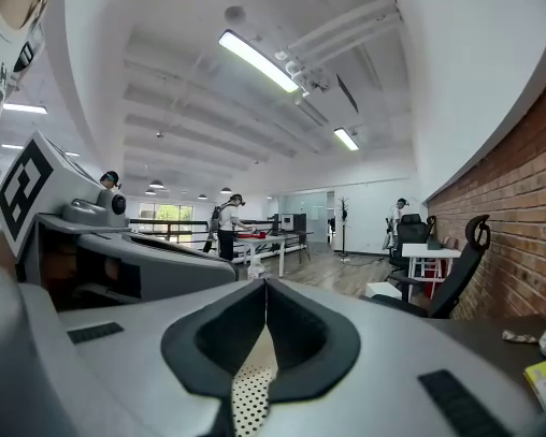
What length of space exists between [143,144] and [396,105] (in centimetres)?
651.2

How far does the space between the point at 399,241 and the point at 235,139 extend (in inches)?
192.17

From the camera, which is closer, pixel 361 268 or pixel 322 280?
pixel 322 280

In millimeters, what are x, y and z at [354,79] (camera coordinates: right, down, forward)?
(1351, -2191, 1917)

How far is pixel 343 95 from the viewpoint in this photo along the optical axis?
5.903ft

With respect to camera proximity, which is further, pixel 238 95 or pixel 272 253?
pixel 272 253

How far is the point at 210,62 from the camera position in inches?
68.32

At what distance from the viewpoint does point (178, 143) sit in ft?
14.060

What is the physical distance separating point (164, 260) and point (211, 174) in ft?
21.390

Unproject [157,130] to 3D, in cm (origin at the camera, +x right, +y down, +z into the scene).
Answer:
(-298.4, -221.2, 323.1)

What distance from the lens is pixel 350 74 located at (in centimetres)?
182.2

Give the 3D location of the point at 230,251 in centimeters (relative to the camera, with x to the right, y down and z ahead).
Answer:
(-71.6, 57.5, 269.8)

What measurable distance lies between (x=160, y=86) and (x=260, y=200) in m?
4.662

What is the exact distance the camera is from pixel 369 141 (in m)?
3.852

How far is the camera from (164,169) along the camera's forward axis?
5.186m

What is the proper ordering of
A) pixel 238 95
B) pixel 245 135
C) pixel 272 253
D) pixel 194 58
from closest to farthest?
1. pixel 194 58
2. pixel 238 95
3. pixel 245 135
4. pixel 272 253

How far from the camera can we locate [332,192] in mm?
5016

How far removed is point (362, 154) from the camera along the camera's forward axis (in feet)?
14.181

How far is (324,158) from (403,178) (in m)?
2.508

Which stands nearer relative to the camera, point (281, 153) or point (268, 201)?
point (281, 153)

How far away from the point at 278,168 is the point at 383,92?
4.328m

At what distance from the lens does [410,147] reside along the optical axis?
3.412 meters

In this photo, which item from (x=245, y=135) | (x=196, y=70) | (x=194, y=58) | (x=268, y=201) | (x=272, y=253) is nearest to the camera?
(x=194, y=58)
